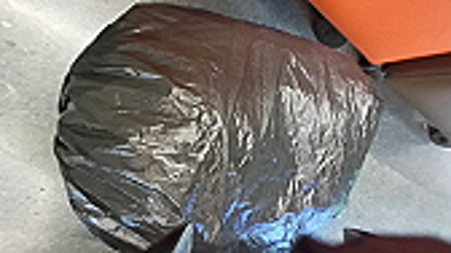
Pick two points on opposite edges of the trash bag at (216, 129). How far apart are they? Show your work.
Actual size ≈ 31.1 cm
Edges: (57, 129), (371, 129)
Size in the image = 371 - 57 = 314 px
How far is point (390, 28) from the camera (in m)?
0.377
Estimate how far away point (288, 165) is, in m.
0.235
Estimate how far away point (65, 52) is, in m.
0.317
